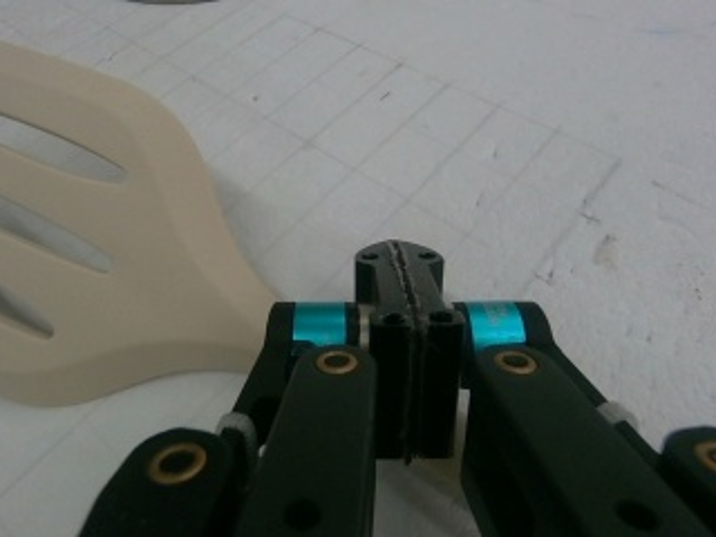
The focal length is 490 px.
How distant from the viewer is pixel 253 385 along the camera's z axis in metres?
0.07

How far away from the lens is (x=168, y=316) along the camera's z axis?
0.358ft

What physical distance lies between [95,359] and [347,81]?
119 millimetres

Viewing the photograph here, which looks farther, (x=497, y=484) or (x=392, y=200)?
(x=392, y=200)

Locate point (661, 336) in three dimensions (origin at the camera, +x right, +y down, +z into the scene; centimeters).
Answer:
(6.9, 1.6, 11.3)

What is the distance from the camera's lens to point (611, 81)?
16.1cm

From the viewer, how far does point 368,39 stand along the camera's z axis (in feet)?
0.60

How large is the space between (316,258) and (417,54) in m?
0.09

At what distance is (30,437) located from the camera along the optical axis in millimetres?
108

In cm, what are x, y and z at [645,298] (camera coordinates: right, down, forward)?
(6.9, 0.7, 11.8)

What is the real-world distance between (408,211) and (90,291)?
3.26 inches

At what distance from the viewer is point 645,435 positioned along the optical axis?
10.1cm

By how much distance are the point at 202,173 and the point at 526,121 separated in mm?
103

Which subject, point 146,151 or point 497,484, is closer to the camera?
point 497,484

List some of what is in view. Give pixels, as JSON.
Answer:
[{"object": "cream slotted spatula", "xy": [39, 224]}]

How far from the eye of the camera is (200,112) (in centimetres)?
16.6

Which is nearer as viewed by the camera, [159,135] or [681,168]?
[159,135]

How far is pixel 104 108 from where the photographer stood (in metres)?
0.10
